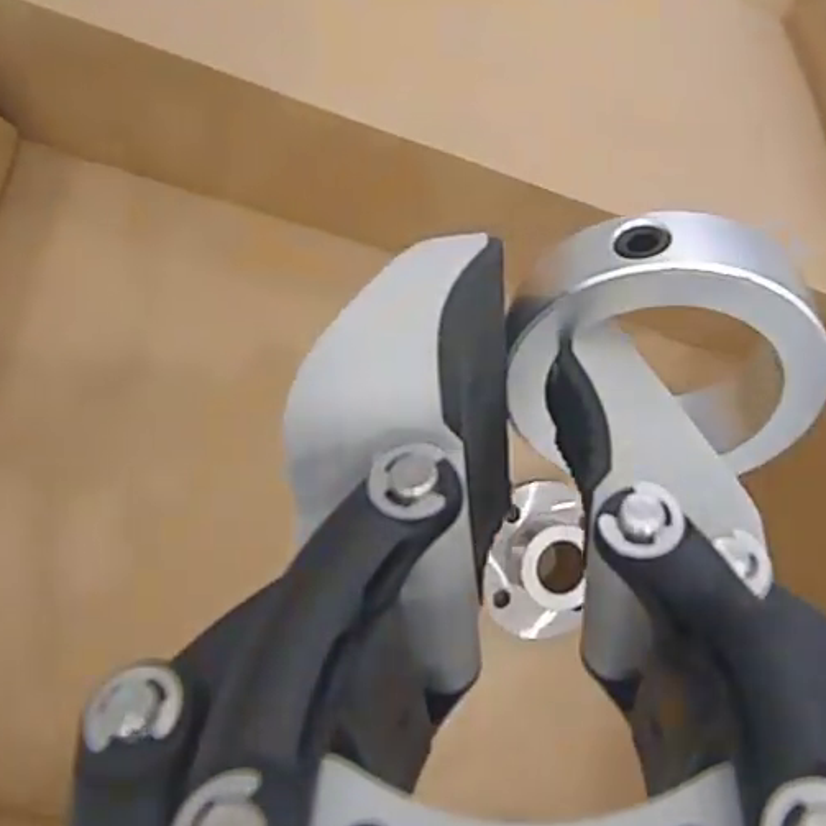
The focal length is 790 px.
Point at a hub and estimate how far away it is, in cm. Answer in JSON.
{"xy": [529, 572], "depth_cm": 26.5}
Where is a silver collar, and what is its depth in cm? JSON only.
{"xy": [802, 342], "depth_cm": 12.3}
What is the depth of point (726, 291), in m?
0.119
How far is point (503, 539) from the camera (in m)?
0.277
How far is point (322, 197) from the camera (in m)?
0.260
